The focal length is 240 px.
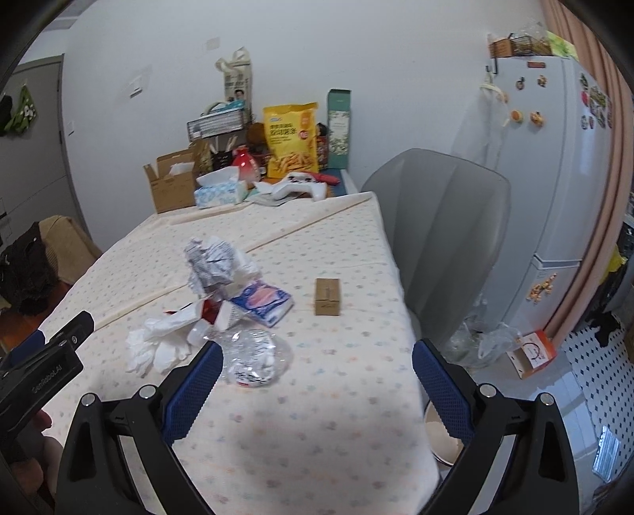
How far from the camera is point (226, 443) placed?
0.175m

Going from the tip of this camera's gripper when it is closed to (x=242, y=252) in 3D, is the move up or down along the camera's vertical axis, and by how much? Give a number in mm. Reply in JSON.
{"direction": "up", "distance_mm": 67}

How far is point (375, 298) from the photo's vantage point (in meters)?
0.332

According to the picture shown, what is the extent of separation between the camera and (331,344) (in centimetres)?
27.2

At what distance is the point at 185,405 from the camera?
69mm

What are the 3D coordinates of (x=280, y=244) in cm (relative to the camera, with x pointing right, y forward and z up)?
(-7.0, 45.7, 5.2)

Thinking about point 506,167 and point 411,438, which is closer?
point 411,438

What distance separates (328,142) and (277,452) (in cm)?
101.4

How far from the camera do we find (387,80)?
0.782 metres

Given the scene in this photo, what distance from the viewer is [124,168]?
98.9 centimetres

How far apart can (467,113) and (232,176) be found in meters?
1.089

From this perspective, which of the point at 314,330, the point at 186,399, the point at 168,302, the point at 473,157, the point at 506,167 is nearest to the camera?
the point at 186,399

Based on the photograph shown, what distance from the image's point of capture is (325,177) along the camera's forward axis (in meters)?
0.765

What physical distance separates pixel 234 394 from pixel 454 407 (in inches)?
8.58

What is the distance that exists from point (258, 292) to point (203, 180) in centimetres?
48.1

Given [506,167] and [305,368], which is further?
[506,167]

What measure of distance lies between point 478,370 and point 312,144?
1.252 metres

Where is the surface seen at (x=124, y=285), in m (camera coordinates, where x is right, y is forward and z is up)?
(-0.374, 0.364, -0.026)

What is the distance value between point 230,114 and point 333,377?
98.5cm

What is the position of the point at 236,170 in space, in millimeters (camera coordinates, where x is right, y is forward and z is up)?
(-225, 616, 283)

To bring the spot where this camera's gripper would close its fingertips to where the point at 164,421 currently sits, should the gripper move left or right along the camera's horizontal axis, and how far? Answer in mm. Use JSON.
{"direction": "left", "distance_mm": 50}

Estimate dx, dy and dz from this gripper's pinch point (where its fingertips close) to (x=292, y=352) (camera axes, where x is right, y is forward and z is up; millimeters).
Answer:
(-29, 134, -54)

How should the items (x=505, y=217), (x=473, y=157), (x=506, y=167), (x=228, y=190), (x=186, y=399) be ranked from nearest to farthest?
(x=186, y=399)
(x=505, y=217)
(x=228, y=190)
(x=506, y=167)
(x=473, y=157)

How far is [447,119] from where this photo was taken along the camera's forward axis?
0.856 meters

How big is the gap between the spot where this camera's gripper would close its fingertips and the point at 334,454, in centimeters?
13.1

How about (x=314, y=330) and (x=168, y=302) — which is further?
(x=168, y=302)

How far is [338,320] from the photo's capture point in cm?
30.2
